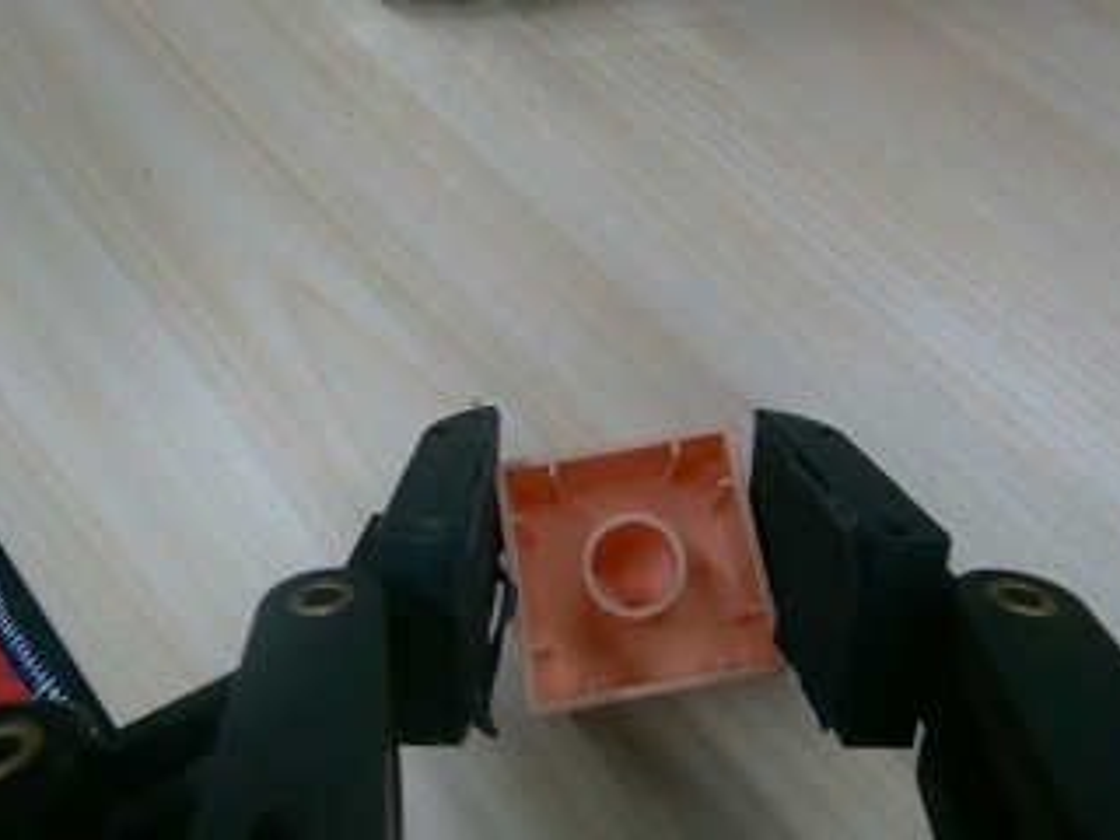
Operator: Is the square salmon-orange plastic building brick's width under 6.7cm?
Robot: yes
Operator: what depth is the square salmon-orange plastic building brick at
Use centimeters.
Robot: 8.7
